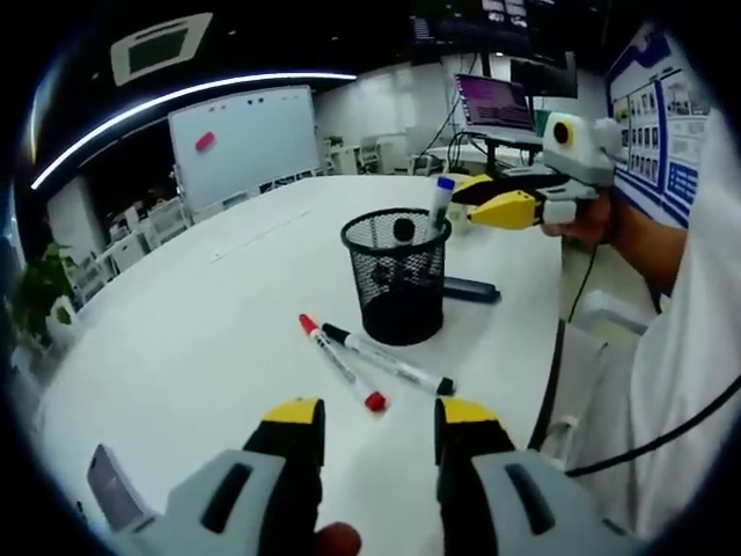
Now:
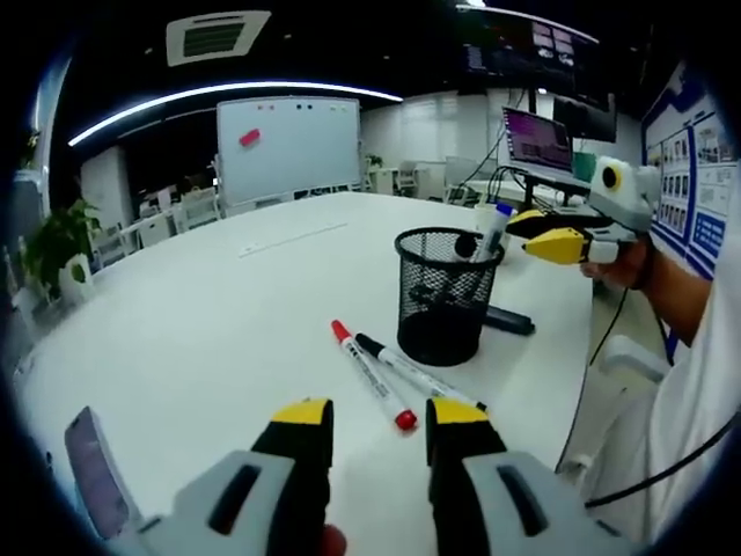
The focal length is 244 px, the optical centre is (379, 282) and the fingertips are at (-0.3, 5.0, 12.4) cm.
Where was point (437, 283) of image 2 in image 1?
[388, 266]
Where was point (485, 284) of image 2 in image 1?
[439, 259]
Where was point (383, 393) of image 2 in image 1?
[351, 379]
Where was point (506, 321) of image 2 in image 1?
[470, 291]
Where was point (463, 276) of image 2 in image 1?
[410, 258]
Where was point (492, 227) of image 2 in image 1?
[435, 203]
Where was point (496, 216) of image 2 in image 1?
[436, 192]
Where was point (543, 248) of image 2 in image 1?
[491, 215]
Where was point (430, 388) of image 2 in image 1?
[396, 369]
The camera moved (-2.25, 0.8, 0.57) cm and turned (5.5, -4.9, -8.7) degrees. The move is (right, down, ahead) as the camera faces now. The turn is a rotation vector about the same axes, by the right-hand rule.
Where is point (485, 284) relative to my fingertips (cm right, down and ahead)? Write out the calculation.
Match in image 1: (439, 259)
Lens distortion: too large to triangulate
Estimated depth ≈ 16.8 cm
Right of the camera ≈ 7.8 cm
Down from the camera ≈ 0.2 cm
From the fingertips = (right, down, depth) - fingertips = (7.8, 0.2, 16.8) - (-0.3, 5.0, 12.4) = (8.1, -4.8, 4.4) cm
Is that point where the fingertips would close? no
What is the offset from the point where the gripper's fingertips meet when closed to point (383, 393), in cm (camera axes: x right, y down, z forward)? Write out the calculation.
Match in image 1: (351, 379)
Lens distortion: too large to triangulate
Estimated depth ≈ 16.6 cm
Right of the camera ≈ 0.3 cm
Down from the camera ≈ 8.2 cm
From the fingertips = (right, down, depth) - fingertips = (0.3, 8.2, 16.6) - (-0.3, 5.0, 12.4) = (0.6, 3.2, 4.2) cm
Is that point where the fingertips would close? no
